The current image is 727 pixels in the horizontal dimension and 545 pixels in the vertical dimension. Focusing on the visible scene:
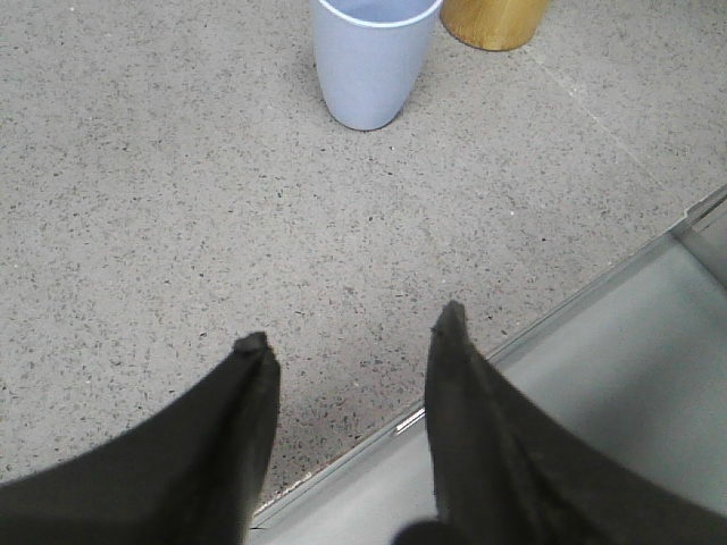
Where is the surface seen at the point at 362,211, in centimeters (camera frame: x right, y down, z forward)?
(-0.1, -2.4, 36.8)

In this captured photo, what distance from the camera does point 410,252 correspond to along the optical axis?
0.357 meters

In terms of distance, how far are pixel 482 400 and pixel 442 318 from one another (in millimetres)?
45

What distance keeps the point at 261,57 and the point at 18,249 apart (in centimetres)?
21.2

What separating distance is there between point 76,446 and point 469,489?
26.8cm

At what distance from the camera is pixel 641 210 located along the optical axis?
0.386 metres

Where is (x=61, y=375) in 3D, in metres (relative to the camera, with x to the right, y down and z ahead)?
(-0.166, 0.070, 0.307)

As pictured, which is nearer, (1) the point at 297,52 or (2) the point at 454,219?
(2) the point at 454,219

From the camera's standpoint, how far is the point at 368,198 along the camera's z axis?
37.4 cm

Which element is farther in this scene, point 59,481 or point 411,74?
point 411,74

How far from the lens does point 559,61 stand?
0.444 metres

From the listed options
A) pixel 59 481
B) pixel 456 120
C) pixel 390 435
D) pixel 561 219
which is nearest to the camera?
pixel 59 481

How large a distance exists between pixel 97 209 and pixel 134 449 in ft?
1.039

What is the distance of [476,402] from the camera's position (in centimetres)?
9.5

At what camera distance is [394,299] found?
34.2 centimetres

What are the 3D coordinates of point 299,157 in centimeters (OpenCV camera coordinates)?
(-4.5, -6.2, 38.4)

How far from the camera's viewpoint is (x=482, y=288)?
13.78 inches

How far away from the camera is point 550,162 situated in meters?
0.399

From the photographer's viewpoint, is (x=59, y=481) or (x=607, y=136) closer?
(x=59, y=481)

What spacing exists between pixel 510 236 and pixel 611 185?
0.089 metres

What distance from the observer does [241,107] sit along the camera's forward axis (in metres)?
0.399

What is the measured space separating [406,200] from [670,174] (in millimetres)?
194

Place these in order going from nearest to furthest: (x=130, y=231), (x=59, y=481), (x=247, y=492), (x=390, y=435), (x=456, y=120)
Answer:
(x=59, y=481) < (x=247, y=492) < (x=390, y=435) < (x=130, y=231) < (x=456, y=120)
